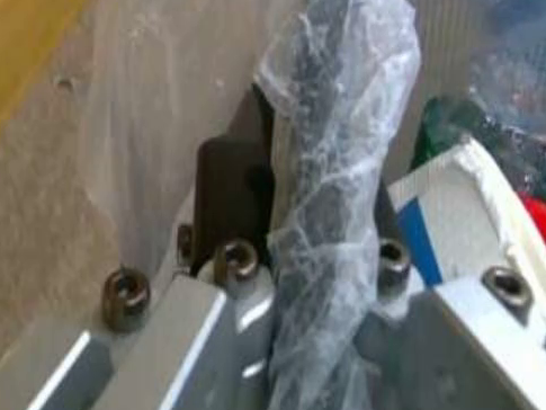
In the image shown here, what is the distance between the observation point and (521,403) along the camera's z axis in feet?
0.243

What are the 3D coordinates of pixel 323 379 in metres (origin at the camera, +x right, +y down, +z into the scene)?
(0.008, 0.022, 0.098)

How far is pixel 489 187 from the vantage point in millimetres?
161

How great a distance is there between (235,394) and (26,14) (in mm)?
412

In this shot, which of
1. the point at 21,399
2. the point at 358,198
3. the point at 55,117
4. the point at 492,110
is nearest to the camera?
the point at 21,399

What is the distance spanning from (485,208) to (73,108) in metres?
0.387

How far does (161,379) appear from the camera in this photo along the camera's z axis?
75 mm

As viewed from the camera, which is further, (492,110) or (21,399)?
(492,110)

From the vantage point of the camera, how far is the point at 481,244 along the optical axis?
15.7 cm

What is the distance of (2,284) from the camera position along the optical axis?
415 millimetres

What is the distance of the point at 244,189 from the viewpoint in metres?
0.114

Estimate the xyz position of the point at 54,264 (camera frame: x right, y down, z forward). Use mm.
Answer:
(-172, 35, 423)

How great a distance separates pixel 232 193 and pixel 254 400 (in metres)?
0.031

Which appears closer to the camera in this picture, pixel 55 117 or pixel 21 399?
pixel 21 399

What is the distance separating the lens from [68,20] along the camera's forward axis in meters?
0.479

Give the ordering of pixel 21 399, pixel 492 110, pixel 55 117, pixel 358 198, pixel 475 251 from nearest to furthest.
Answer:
pixel 21 399 → pixel 358 198 → pixel 475 251 → pixel 492 110 → pixel 55 117

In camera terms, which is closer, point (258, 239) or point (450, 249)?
point (258, 239)

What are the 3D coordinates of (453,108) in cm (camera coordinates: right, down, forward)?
(7.0, -2.9, 21.9)

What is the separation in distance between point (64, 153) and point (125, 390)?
1.346ft

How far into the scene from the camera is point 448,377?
0.090 m

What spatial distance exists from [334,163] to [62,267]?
0.370 m

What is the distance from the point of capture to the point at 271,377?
0.101 metres
